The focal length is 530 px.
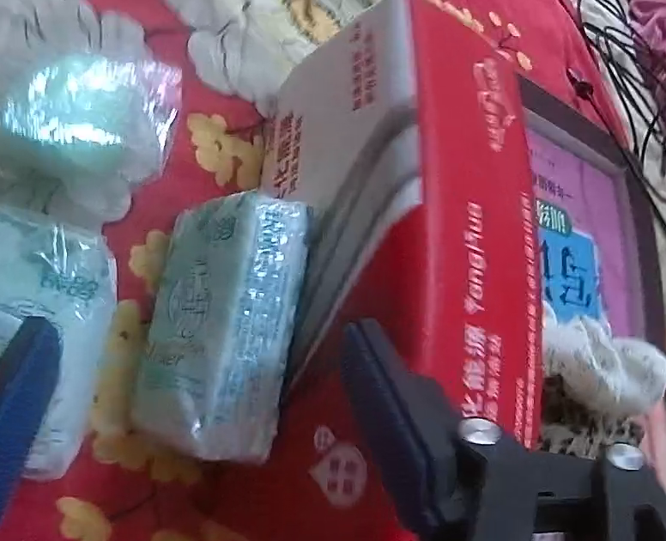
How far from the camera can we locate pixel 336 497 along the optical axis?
0.124 metres

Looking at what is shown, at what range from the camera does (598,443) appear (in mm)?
195

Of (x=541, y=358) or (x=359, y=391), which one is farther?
(x=541, y=358)

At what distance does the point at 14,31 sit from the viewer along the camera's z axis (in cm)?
15.8

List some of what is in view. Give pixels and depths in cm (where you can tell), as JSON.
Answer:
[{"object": "clear bag", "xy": [79, 114]}, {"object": "open red box", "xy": [464, 219], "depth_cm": 14.5}]

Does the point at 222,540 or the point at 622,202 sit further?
the point at 622,202

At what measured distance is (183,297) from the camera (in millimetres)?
148

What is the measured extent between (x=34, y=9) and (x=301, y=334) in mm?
160

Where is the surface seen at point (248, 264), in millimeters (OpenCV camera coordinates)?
(-23, -1, 142)

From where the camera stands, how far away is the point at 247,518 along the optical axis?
149 millimetres

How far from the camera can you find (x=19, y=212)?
13.2 cm

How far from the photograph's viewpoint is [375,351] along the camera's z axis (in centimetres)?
10.4

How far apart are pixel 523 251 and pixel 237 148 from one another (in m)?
0.116

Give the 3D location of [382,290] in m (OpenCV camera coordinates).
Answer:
(0.013, 0.005, 0.134)

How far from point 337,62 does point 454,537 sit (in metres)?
0.151

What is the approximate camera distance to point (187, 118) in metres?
0.193

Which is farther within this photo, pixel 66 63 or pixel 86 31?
pixel 86 31

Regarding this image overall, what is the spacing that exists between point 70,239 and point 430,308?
102 mm
